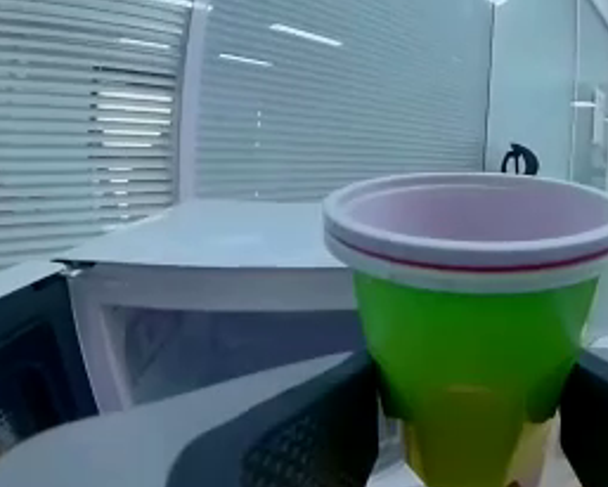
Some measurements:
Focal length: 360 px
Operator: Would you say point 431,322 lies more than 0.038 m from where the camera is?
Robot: yes
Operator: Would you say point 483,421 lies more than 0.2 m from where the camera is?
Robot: no
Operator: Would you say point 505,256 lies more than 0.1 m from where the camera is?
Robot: no
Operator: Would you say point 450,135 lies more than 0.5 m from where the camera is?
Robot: yes
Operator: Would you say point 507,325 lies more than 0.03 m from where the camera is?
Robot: yes
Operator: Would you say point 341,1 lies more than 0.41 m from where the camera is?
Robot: yes
